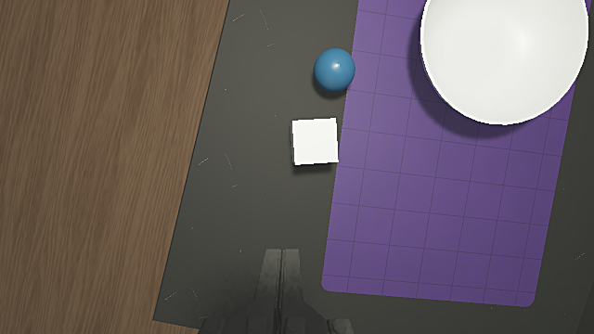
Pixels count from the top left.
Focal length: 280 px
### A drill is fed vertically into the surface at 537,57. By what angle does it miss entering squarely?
44°

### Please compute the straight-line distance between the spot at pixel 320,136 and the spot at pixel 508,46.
24.4 centimetres

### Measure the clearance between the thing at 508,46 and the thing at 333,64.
6.2 centimetres

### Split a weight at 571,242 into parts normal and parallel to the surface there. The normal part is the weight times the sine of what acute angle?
90°

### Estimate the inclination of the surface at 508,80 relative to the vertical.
57°

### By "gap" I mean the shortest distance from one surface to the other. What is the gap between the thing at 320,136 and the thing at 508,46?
9.7 centimetres

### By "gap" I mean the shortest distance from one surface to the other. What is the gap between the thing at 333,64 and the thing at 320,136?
2.9 centimetres

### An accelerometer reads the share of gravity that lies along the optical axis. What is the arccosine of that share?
6°

